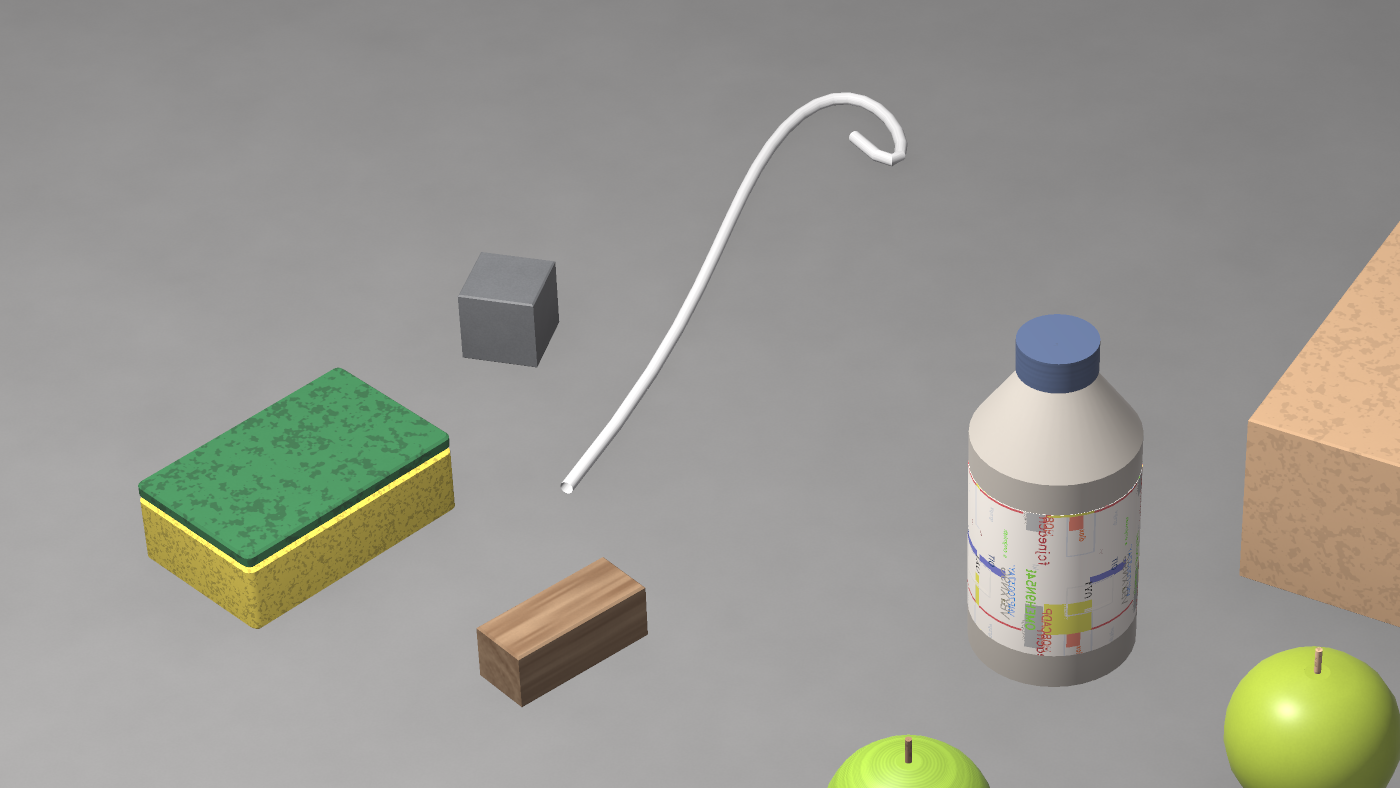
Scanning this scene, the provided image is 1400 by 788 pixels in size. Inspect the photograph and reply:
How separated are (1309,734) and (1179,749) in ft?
0.259

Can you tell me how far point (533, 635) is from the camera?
1.590m

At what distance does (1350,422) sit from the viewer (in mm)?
1593

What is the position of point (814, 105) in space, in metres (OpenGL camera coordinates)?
(0.050, 0.127, -1.901)

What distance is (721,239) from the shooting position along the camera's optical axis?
1821mm

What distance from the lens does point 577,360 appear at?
1765mm

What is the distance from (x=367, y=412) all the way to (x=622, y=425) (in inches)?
4.25

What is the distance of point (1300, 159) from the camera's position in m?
1.864

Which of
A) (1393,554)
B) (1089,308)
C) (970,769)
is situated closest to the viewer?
(970,769)

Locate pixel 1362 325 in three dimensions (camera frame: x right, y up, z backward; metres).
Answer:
(0.251, 0.026, -1.640)

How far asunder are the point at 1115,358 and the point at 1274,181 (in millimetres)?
146

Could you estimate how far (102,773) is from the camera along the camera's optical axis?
61.98 inches

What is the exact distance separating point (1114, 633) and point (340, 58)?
53.6 centimetres

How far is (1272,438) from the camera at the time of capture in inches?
62.82

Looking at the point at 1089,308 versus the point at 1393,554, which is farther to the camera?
the point at 1089,308

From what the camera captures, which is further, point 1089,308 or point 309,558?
point 1089,308

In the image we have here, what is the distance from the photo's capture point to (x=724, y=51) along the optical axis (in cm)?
194.7

